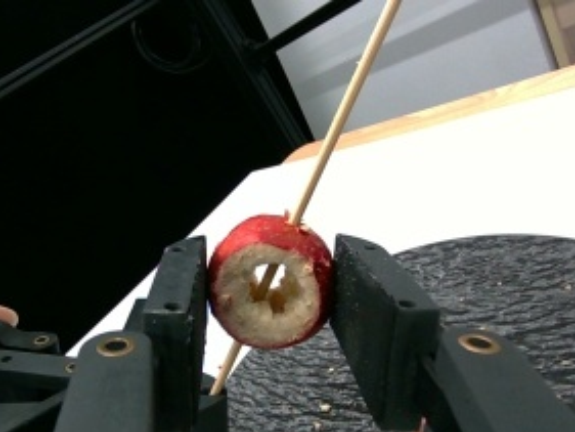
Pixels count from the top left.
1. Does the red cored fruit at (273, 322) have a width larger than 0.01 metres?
yes
